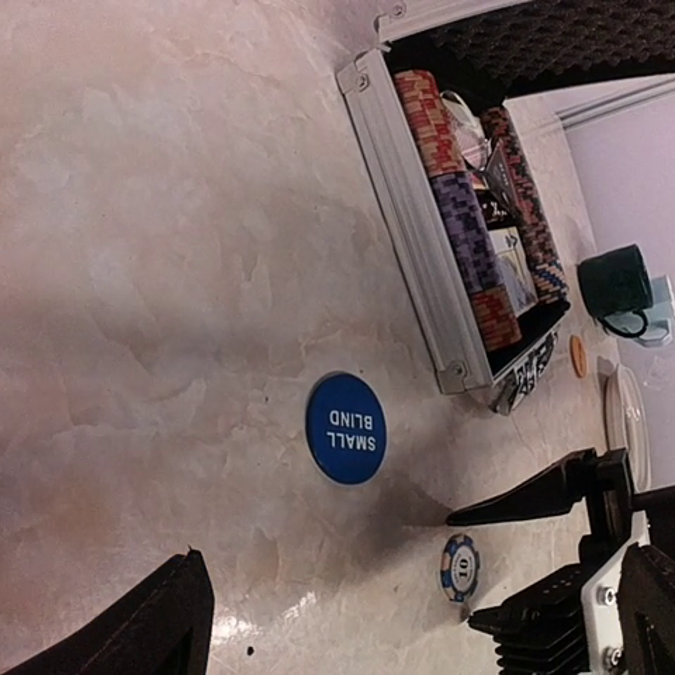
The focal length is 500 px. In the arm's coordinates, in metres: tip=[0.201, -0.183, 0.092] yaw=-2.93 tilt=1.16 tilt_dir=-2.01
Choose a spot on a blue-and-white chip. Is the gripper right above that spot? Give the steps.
Blue-and-white chip: at (459, 570)
Going straight down, the gripper lands at: (192, 554)
Gap right in the picture ≈ 0.168 m
Gap up in the picture ≈ -0.018 m
Picture right, in the arm's axes = (cos(yaw), sin(yaw)) = (cos(-2.93), sin(-2.93)) = (-0.978, -0.210)
Picture up, in the arm's axes = (-sin(yaw), cos(yaw)) = (0.210, -0.978)
Move = gap right · picture right + gap up · picture up = 0.168 · (-0.978, -0.210) + (-0.018) · (0.210, -0.978) = (-0.168, -0.018) m
Target = tip + move = (0.201, -0.183) + (-0.168, -0.018) = (0.033, -0.201) m
Distance to move = √((-0.168)² + (-0.018)²) = 0.169 m
Lined up (within 0.02 m)? 0.169 ≥ 0.02, so no
